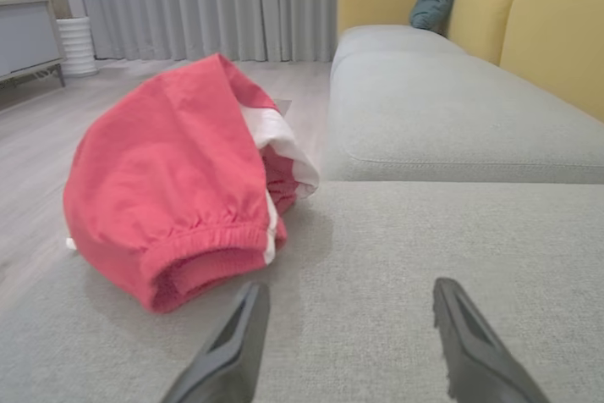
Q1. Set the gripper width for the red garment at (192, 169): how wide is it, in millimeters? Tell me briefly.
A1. The span of the red garment at (192, 169) from edge to edge is 172 mm.

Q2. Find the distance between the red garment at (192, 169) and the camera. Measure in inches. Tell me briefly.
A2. The red garment at (192, 169) appears at a camera distance of 11.0 in.

